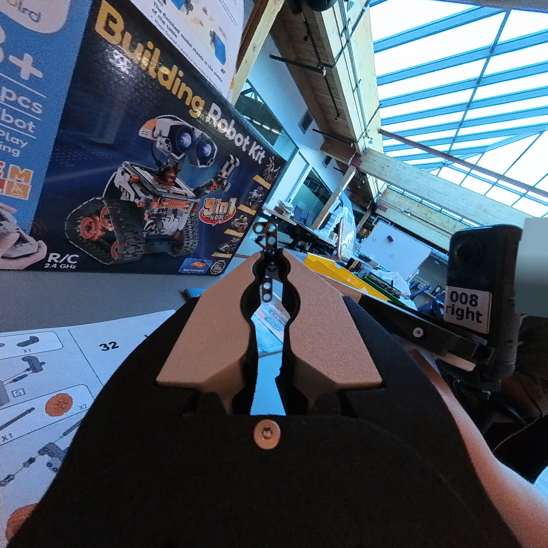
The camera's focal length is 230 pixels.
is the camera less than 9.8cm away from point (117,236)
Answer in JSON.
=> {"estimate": false}
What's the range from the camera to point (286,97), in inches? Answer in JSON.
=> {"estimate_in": 193.9}
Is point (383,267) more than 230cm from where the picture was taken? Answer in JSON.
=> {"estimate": true}
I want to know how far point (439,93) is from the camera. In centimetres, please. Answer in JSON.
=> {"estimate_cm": 468.3}
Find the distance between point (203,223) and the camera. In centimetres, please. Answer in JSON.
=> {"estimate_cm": 30.9}
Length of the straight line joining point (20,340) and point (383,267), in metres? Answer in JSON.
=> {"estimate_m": 4.000}
